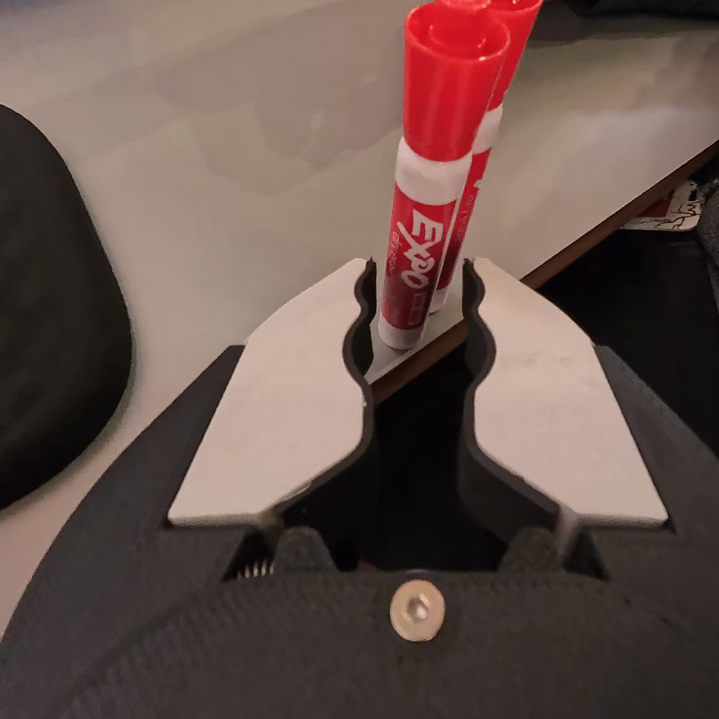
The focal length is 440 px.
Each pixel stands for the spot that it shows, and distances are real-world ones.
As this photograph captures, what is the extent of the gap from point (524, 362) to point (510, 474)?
2.5cm

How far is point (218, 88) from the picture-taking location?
0.233 meters

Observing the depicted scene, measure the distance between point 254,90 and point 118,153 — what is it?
0.249 feet

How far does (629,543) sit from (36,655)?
0.237ft

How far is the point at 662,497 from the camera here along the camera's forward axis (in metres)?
0.061

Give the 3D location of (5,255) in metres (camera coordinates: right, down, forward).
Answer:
(-0.120, -0.038, 0.169)

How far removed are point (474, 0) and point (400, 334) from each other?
4.22 inches

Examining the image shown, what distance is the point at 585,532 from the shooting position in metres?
0.061

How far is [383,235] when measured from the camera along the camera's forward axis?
7.67 inches

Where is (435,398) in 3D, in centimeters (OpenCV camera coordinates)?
(3.2, 1.5, 17.9)

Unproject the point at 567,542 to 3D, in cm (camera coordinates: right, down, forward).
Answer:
(3.0, 2.5, 6.3)

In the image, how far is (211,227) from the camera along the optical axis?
0.647 feet

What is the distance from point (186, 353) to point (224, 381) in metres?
0.093

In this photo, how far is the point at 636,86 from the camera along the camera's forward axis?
0.787 ft

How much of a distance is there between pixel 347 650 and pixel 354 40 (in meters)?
0.305

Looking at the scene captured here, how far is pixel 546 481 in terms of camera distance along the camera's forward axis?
6.6 centimetres

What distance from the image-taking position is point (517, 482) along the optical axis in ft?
0.218

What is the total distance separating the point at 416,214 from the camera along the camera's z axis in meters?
0.103
